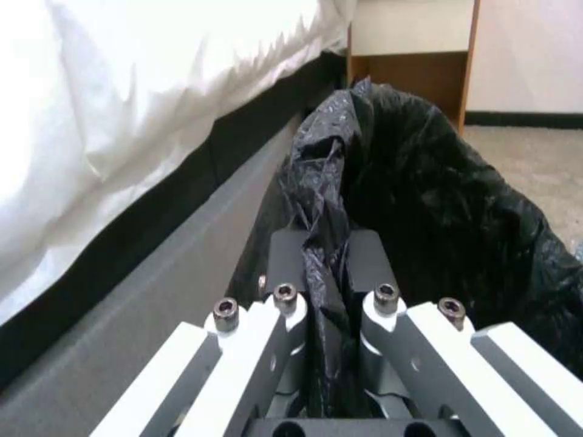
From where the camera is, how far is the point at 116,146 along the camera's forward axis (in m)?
0.338

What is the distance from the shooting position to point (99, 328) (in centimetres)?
38.4

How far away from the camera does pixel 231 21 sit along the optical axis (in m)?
0.493

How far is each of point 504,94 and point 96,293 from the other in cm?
143.2

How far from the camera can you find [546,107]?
3.740ft

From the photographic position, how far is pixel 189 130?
0.451m

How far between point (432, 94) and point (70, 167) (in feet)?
3.771

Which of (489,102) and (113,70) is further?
(489,102)

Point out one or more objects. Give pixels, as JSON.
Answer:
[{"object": "trash bin", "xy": [426, 194]}]

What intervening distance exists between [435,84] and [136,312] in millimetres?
1096

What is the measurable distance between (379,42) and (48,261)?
3.344ft

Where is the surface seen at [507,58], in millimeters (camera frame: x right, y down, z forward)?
(825, -475, 1138)

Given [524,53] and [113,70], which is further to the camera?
[524,53]

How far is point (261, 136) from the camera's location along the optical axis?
29.16 inches

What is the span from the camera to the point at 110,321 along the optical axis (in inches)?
15.54

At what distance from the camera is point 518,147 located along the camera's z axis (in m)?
1.078

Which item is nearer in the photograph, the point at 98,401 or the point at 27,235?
the point at 27,235

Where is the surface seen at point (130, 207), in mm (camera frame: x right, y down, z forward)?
(-225, -16, 410)
